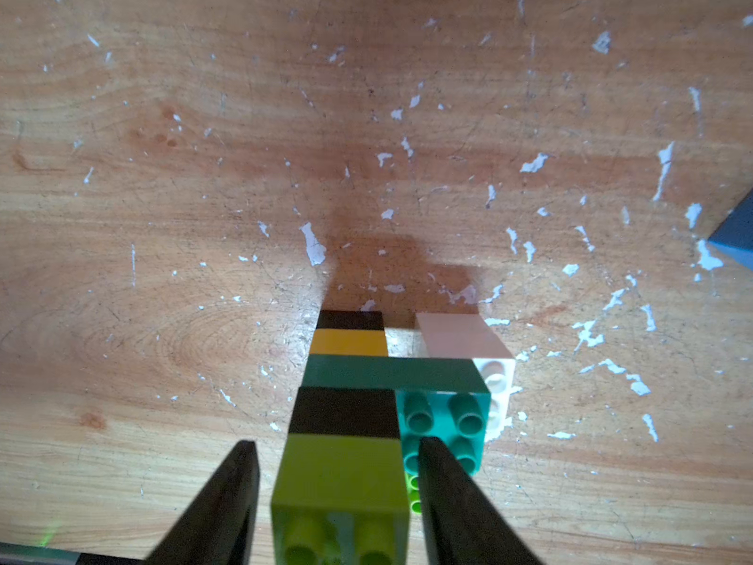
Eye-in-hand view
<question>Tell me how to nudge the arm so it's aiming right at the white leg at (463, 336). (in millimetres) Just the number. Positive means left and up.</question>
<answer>[-54, 3]</answer>
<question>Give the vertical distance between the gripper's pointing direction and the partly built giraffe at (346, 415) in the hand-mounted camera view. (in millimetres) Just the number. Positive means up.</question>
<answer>11</answer>
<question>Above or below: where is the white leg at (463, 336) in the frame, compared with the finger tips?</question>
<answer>above</answer>
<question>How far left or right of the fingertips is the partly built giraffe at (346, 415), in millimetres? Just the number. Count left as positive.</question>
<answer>-2</answer>
